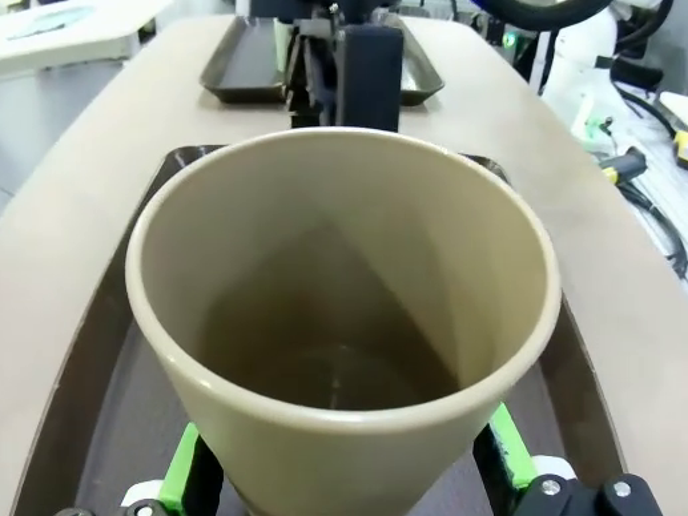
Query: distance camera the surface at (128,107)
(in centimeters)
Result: 52cm
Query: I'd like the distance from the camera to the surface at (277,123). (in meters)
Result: 0.50m
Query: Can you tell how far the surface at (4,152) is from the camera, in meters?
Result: 2.15m
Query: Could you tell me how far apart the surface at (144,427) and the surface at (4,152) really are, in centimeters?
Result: 269cm
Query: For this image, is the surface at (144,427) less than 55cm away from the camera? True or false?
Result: True
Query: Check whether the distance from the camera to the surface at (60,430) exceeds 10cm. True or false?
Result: True
